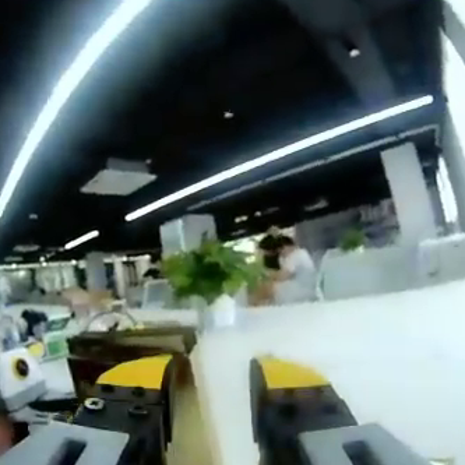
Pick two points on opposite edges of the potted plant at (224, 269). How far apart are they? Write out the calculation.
True span ≈ 21.9 cm
Edge pixels: (193, 296), (242, 254)
Apparent span = √((242 - 193)² + (296 - 254)²) = 65 px
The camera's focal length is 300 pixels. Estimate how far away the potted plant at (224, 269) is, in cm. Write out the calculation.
Depth = focal length × true span / apparent span = 300 × 21.9 / 65 = 101.1 cm
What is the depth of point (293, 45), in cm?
241.2
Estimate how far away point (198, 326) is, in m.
1.075
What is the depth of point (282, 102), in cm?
331.1
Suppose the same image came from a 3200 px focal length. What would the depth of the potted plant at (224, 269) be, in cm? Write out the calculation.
Depth = focal length × true span / apparent span = 3200 × 21.9 / 65 = 1078.2 cm
